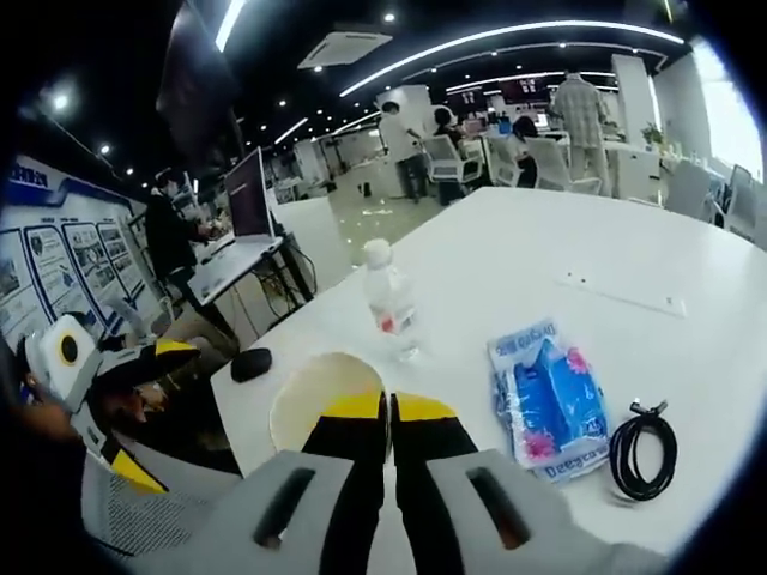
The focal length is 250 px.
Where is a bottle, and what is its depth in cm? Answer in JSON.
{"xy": [387, 286], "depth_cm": 29.6}
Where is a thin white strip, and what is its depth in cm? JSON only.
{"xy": [376, 74], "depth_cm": 374.9}
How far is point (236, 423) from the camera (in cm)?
31.2
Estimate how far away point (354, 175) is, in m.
5.126
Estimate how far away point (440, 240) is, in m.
0.663
